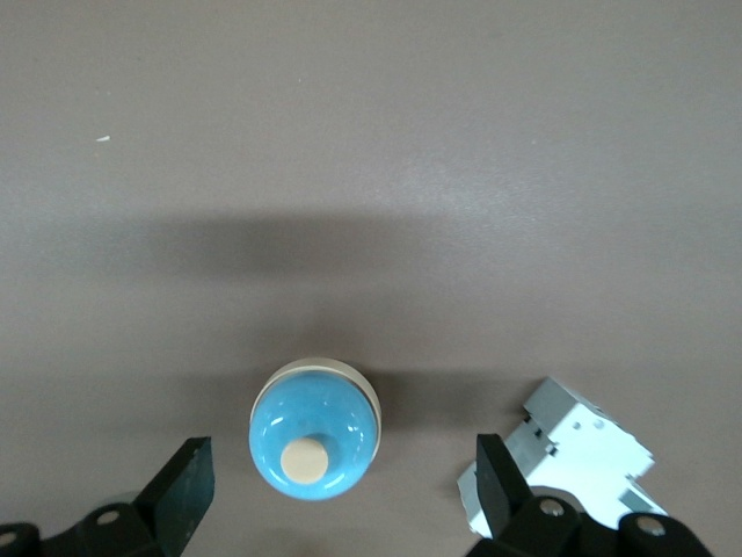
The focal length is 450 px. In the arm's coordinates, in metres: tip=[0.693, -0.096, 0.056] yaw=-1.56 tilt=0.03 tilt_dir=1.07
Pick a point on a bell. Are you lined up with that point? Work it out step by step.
Bell: at (315, 427)
Going straight down, the gripper lands at: (350, 410)
Gap right in the picture ~ -0.014 m
Gap up in the picture ~ -0.006 m
Picture right, in the arm's axes = (cos(yaw), sin(yaw)) = (cos(-1.56), sin(-1.56)) = (0.011, -1.000)
Picture up, in the arm's axes = (-sin(yaw), cos(yaw)) = (1.000, 0.011)
Move = gap right * picture right + gap up * picture up = -0.014 * (0.011, -1.000) + (-0.006) * (1.000, 0.011) = (-0.006, 0.014) m
New position = tip + move = (0.693, -0.096) + (-0.006, 0.014) = (0.687, -0.082) m
Length of the move = sqrt((-0.006)**2 + 0.014**2) = 0.015 m
Lined up (within 0.02 m)? 0.015 < 0.02, so yes
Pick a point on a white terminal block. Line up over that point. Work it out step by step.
White terminal block: at (568, 458)
Going straight down, the gripper lands at: (350, 410)
Gap right in the picture ~ 0.094 m
Gap up in the picture ~ -0.021 m
Picture right, in the arm's axes = (cos(yaw), sin(yaw)) = (cos(-1.56), sin(-1.56)) = (0.011, -1.000)
Picture up, in the arm's axes = (-sin(yaw), cos(yaw)) = (1.000, 0.011)
Move = gap right * picture right + gap up * picture up = 0.094 * (0.011, -1.000) + (-0.021) * (1.000, 0.011) = (-0.020, -0.094) m
New position = tip + move = (0.693, -0.096) + (-0.020, -0.094) = (0.673, -0.190) m
Length of the move = sqrt((-0.020)**2 + (-0.094)**2) = 0.096 m
Already lined up (within 0.02 m)? 0.096 >= 0.02, so no
